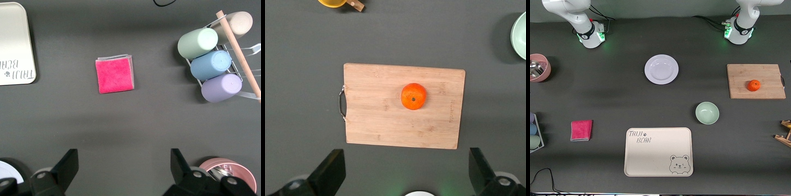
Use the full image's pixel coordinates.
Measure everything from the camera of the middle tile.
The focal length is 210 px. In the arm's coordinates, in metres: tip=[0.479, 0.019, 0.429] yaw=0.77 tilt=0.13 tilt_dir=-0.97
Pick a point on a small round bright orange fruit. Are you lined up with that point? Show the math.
Small round bright orange fruit: pixel (414, 96)
Spot straight below the gripper: (420, 71)
Gap right in the picture ≈ -0.014 m
Gap up in the picture ≈ -0.053 m
Picture right, in the arm's axes = (cos(yaw), sin(yaw)) = (cos(0.77), sin(0.77)) = (0.718, 0.696)
Picture up, in the arm's axes = (-sin(yaw), cos(yaw)) = (-0.696, 0.718)
Move = gap right × picture right + gap up × picture up = -0.014 × (0.718, 0.696) + (-0.053) × (-0.696, 0.718) = (0.027, -0.048) m
Goal = tip + move = (0.479, 0.019) + (0.027, -0.048) = (0.506, -0.029) m
Distance to move = √(0.027² + (-0.048)²) = 0.055 m
Lined up (within 0.02 m)? 0.055 ≥ 0.02, so no
